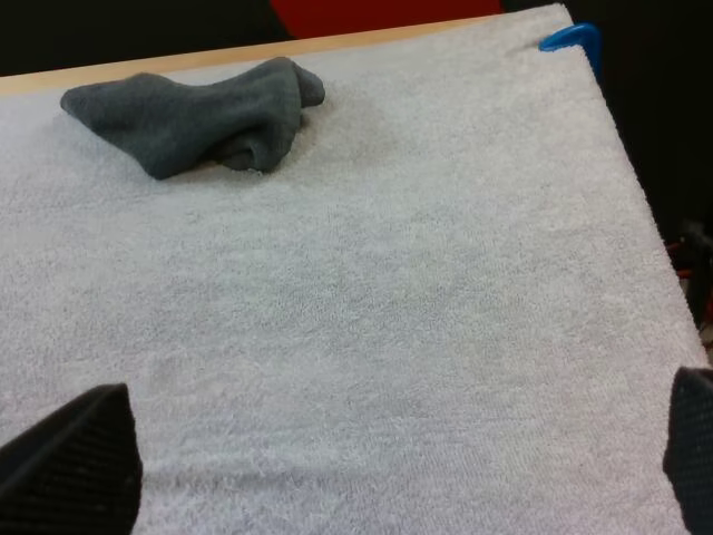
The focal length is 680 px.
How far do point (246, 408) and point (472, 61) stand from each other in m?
0.383

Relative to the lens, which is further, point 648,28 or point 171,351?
point 648,28

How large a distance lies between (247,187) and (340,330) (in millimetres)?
167

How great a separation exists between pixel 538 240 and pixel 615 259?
0.161 feet

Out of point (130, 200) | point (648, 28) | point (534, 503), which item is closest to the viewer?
point (534, 503)

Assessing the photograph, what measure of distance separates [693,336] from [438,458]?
0.522 ft

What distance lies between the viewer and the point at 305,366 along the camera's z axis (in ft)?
1.315

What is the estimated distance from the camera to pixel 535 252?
44.0 centimetres

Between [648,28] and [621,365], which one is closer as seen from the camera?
[621,365]

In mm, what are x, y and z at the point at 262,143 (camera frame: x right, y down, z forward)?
(-79, -104, 523)

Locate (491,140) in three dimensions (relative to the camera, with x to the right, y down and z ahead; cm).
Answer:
(9.9, -10.6, 52.7)

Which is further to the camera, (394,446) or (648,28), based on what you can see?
(648,28)

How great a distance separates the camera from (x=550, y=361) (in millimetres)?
379

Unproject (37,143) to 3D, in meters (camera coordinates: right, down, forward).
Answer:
(-0.290, -0.120, 0.607)

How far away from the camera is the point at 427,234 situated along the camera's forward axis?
464mm

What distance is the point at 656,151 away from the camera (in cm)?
108.7

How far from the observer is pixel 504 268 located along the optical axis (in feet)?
1.423

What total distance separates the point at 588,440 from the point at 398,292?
14.6 centimetres

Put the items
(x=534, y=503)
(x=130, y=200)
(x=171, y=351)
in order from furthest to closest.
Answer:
(x=130, y=200), (x=171, y=351), (x=534, y=503)

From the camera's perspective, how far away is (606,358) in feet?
1.231

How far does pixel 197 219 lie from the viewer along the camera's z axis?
0.507 metres

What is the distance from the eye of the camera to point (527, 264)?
0.433 metres

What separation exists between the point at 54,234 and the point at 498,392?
1.161 ft
